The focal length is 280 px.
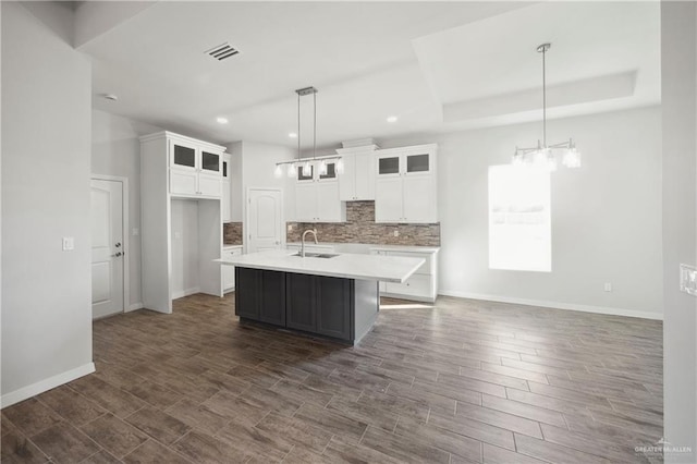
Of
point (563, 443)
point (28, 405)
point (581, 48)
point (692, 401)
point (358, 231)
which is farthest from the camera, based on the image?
point (358, 231)

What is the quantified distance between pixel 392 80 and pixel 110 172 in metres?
4.08

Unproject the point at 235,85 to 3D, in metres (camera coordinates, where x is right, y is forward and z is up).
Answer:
(-1.26, 3.16, 1.64)

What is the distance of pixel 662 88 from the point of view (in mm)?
1335

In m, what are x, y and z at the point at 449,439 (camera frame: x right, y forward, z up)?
(0.63, 1.77, -1.30)

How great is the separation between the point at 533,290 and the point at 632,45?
10.6 feet

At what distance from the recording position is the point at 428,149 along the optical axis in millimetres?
4805

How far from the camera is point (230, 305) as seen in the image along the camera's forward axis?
4574 mm

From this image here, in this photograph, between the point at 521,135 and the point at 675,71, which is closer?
the point at 675,71

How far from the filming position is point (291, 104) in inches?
144

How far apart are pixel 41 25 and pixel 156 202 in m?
2.33

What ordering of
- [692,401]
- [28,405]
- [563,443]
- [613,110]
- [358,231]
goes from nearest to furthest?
[692,401] → [563,443] → [28,405] → [613,110] → [358,231]

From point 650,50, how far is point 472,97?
174cm

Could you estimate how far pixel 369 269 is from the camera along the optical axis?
9.09 ft

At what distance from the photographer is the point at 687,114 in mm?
1206

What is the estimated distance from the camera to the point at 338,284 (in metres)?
3.08

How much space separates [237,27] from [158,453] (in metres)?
2.93

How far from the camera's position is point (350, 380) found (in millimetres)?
2430

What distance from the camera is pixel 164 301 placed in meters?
4.18

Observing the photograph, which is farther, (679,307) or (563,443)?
(563,443)

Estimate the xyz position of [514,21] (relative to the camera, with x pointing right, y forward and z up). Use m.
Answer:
(1.40, 2.38, 1.78)

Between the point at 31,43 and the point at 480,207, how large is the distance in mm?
5447
